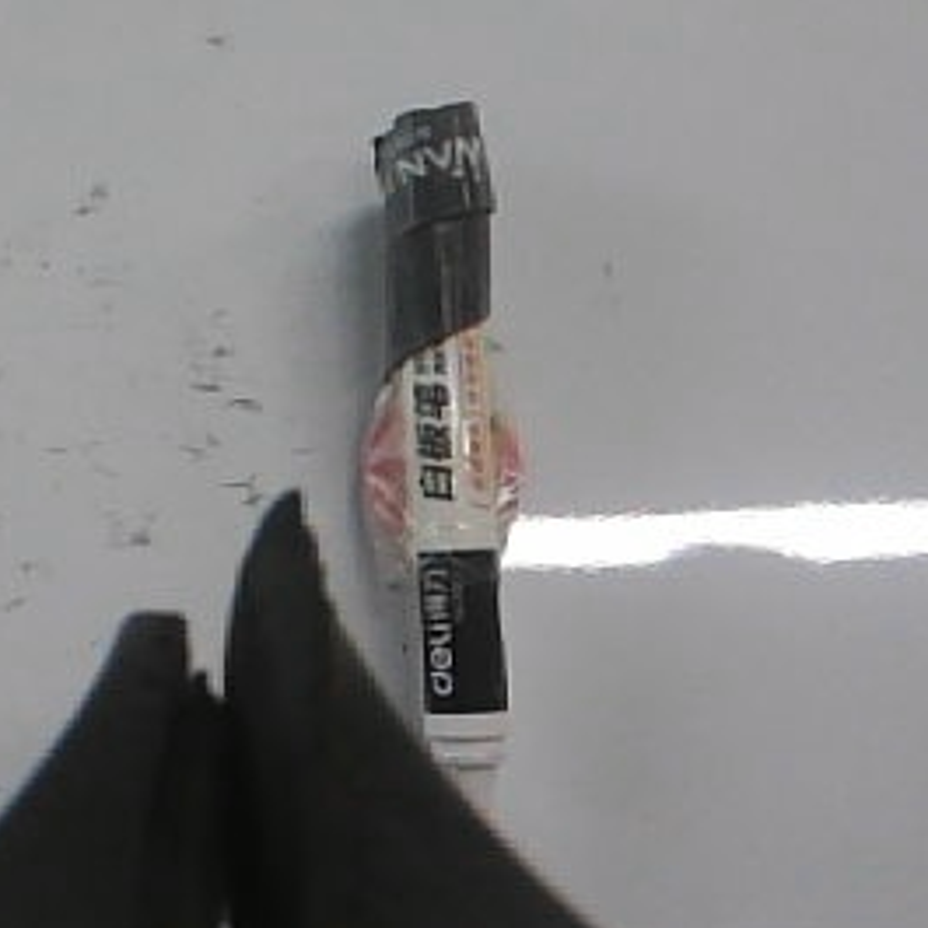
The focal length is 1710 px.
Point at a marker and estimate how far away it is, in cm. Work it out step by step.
Position in the image: (439, 467)
Opposite edges: (365, 453), (520, 453)
Apparent size = 520 - 365 = 155 px
Physical size ~ 2.8 cm
Depth = focal length * physical size / apparent size = 1710 * 2.8 / 155 = 30.9 cm
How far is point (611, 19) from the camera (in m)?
0.34
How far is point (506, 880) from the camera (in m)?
0.09
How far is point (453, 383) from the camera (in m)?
0.30
